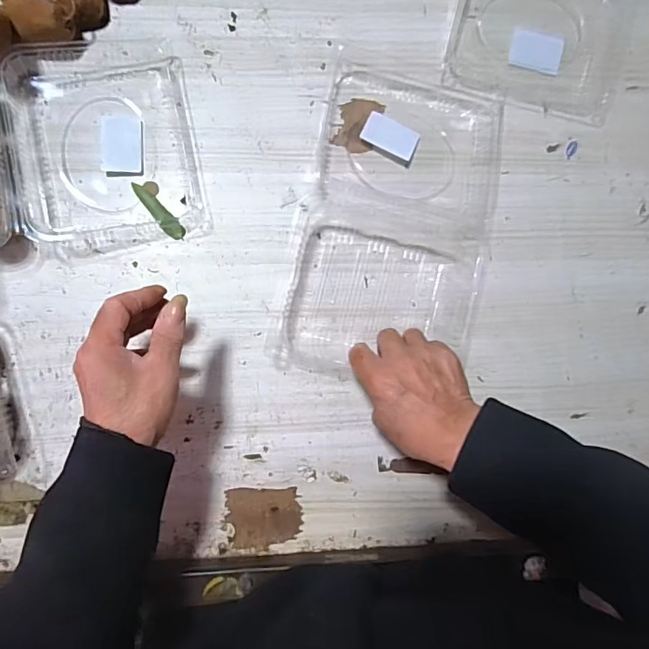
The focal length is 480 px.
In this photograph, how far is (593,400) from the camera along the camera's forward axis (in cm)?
55.9

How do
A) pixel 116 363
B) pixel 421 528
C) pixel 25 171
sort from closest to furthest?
pixel 116 363, pixel 25 171, pixel 421 528

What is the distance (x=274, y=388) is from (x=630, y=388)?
391 mm

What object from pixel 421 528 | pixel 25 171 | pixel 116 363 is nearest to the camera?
pixel 116 363

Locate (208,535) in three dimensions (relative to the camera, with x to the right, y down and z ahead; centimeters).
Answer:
(-12.0, 21.4, 50.1)

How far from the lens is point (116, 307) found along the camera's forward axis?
358 millimetres

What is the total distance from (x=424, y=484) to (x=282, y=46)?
498mm

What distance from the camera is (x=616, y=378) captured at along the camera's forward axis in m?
0.56

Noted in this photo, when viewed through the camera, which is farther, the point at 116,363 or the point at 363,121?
the point at 363,121

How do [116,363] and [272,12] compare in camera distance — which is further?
[272,12]

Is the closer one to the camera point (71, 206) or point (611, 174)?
point (71, 206)

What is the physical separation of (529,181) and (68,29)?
0.51 m

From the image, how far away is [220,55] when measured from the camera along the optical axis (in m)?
0.49

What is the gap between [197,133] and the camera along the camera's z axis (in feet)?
1.61

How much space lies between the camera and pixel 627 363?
1.846 ft

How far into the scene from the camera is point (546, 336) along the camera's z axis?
1.806ft

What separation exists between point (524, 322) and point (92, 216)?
1.570 ft

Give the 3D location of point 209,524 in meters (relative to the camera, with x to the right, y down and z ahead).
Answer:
(-0.120, 0.203, 0.501)

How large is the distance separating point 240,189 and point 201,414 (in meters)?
0.24

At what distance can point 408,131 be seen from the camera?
1.699 feet

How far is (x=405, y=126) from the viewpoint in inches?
20.37

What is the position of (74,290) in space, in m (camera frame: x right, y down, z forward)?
(-0.260, -0.035, 0.478)

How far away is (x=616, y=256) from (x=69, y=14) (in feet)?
2.07
